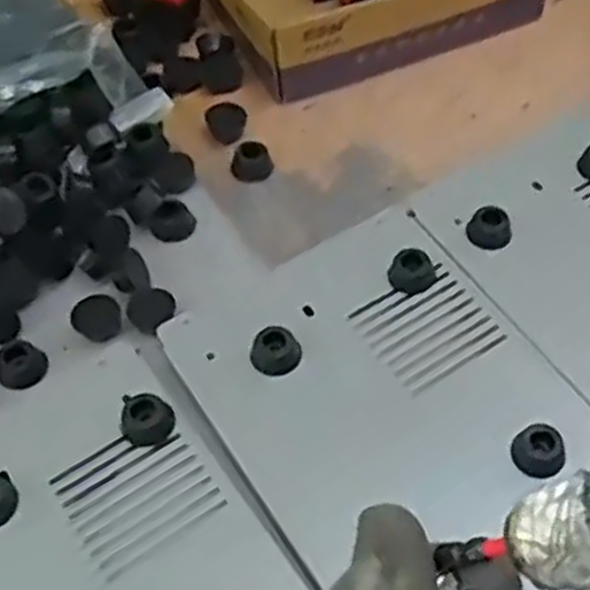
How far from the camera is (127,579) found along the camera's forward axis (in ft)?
1.257

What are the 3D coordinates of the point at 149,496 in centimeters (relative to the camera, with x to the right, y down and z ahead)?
(-6.5, 9.0, 40.3)

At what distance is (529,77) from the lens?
56.4 cm

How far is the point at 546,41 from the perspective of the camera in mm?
584

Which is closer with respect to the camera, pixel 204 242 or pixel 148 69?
pixel 204 242

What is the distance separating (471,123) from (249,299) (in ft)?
0.603

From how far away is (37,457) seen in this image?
41.8cm

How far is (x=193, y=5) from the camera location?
1.944 ft

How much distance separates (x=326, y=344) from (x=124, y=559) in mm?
138

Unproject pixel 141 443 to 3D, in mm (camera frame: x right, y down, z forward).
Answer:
(-70, 69, 416)

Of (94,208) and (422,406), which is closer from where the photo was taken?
(422,406)

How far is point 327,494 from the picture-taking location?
1.315 ft

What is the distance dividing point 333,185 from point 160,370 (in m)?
0.157

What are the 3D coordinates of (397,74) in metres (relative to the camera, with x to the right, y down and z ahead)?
(0.066, -0.142, 0.570)

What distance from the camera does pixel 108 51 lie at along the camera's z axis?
54.8 centimetres

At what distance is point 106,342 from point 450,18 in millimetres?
296

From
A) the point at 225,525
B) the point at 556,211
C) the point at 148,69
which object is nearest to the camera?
the point at 225,525

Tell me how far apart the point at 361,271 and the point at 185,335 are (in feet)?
0.318

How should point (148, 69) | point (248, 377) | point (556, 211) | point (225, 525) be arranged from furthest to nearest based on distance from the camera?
point (148, 69) > point (556, 211) > point (248, 377) > point (225, 525)

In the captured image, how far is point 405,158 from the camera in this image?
52.8 cm

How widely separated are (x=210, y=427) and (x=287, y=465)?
41 millimetres

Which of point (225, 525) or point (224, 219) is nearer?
point (225, 525)

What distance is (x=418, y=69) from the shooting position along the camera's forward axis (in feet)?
1.872
